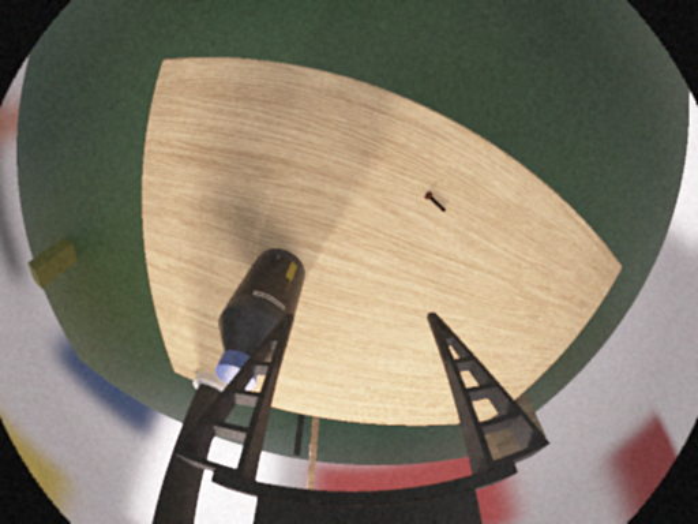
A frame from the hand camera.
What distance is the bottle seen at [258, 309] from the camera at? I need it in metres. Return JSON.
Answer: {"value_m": 0.161}
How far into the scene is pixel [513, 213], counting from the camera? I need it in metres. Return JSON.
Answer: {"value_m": 0.225}
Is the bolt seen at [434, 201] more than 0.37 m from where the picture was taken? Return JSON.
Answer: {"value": false}
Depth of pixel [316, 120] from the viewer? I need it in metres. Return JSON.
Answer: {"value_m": 0.185}
